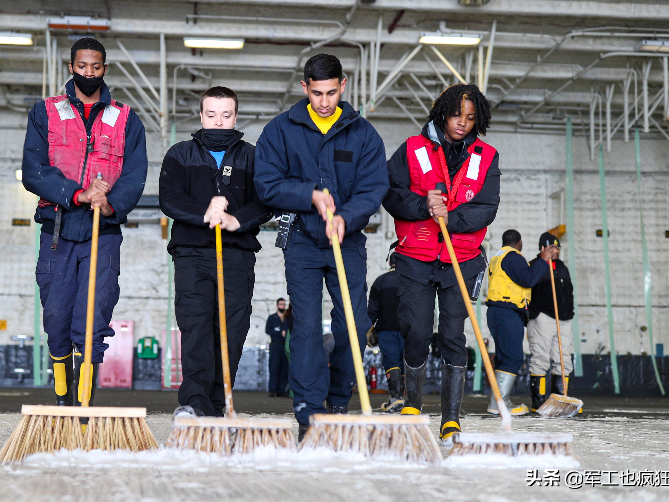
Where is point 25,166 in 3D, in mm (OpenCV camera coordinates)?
(-1376, -374, 2983)

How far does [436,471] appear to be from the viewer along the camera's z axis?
2.03 m

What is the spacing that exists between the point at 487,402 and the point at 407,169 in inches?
210

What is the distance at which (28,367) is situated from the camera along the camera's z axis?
1180cm

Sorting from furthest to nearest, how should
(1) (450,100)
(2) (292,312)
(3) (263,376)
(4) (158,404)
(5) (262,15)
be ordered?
(3) (263,376) → (5) (262,15) → (4) (158,404) → (1) (450,100) → (2) (292,312)

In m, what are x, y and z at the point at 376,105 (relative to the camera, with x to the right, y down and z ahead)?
(0.71, -2.47, 11.39)

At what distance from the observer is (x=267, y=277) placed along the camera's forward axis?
39.8 ft

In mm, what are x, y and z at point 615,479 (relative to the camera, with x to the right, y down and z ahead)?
(868, 704, 2067)

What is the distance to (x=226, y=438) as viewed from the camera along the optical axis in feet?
7.19

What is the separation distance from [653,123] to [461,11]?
5864 millimetres

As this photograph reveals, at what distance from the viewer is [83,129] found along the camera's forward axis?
3061mm

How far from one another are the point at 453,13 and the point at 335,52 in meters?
1.94

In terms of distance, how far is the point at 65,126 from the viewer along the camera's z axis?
3053mm

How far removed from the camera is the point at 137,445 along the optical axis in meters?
2.23

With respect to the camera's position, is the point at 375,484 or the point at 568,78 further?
the point at 568,78

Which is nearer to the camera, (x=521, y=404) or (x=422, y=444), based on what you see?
(x=422, y=444)

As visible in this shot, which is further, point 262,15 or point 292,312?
point 262,15

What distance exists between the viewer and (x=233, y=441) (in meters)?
2.23

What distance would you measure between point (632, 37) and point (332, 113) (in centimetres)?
853

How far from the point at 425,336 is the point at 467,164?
33.9 inches

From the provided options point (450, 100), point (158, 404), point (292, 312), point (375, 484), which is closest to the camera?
point (375, 484)

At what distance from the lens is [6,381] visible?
11.8 m

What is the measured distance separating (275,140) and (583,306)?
1081 cm
